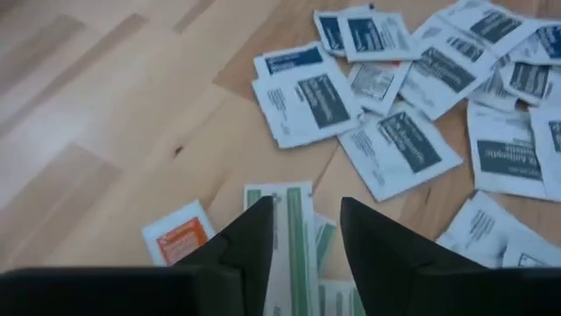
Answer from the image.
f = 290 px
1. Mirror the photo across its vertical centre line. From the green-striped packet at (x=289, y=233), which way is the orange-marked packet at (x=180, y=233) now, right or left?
Right.
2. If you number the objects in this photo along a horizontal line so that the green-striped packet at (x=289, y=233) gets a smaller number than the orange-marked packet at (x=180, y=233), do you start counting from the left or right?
Right.
